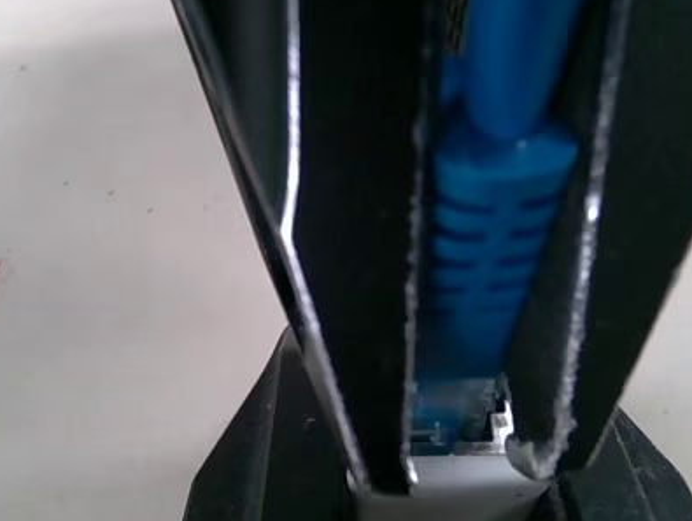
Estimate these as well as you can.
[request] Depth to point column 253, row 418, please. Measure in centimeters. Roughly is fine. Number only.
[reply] 7
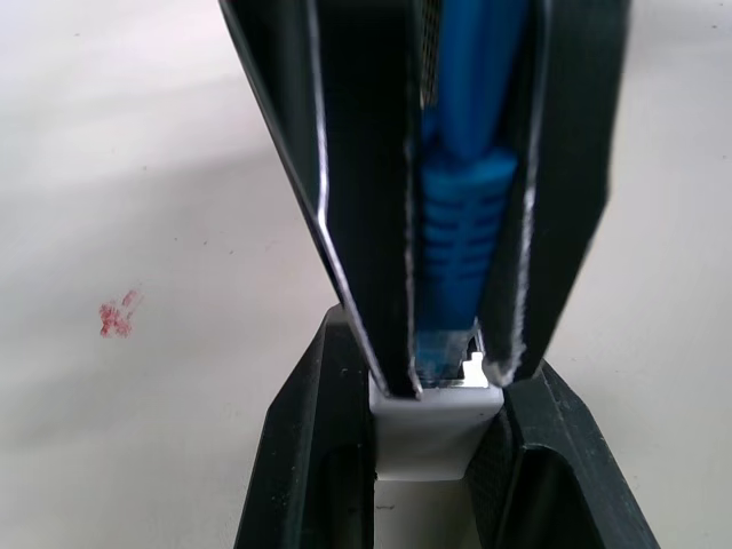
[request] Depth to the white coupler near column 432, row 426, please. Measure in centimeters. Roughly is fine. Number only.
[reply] 7
